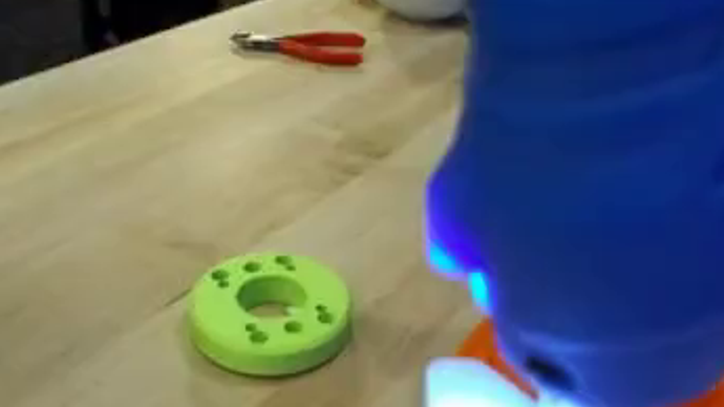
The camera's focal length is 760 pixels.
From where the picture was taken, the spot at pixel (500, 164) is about 10.3cm away.
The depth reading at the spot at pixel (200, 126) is 63.5cm.
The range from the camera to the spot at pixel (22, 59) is 316.0cm.
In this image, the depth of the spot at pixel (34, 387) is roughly 37.9cm.
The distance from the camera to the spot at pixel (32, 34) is 341.5cm.
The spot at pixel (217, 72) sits 73.1cm from the camera.
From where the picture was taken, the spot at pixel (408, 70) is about 76.8cm away.
